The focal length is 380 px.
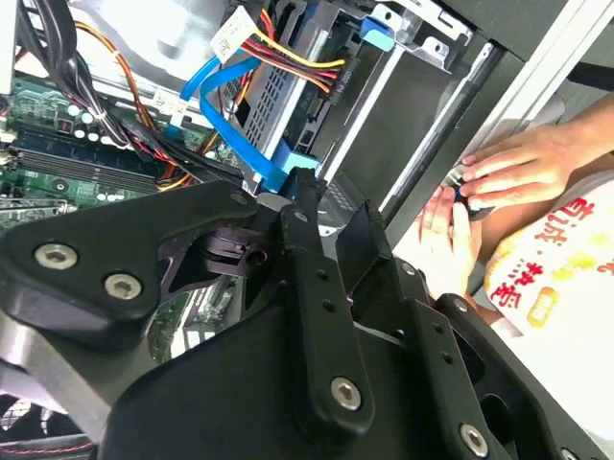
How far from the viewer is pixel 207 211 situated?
9.7 centimetres

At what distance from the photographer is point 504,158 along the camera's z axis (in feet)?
1.43

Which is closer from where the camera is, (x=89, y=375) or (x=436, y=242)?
(x=89, y=375)

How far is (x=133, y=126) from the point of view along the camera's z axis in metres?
0.25

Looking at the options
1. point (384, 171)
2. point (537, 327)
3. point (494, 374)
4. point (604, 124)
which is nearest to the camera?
point (494, 374)

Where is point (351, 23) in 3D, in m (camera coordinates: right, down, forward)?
(0.022, -0.099, 0.183)

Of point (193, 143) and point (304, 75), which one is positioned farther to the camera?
point (193, 143)

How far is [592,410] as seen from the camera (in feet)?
1.99

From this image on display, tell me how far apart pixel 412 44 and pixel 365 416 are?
0.19 meters

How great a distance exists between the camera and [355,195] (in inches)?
11.50

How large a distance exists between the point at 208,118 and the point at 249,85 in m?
0.10

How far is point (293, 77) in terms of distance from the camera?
0.20 m

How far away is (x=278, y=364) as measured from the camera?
7.1 cm

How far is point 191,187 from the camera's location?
4.05 inches

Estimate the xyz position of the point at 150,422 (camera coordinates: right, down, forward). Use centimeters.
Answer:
(-2.2, 2.7, 5.3)

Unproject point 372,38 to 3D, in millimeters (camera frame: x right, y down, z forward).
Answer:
(32, -89, 177)

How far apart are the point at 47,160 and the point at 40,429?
21.5 cm

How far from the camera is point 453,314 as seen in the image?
112 millimetres

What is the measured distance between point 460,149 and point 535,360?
0.60 metres

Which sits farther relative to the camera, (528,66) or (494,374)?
(528,66)

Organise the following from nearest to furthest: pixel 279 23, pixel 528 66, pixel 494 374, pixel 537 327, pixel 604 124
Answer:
pixel 494 374
pixel 279 23
pixel 528 66
pixel 604 124
pixel 537 327

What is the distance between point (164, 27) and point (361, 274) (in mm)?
258

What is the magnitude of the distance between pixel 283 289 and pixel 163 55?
274 mm
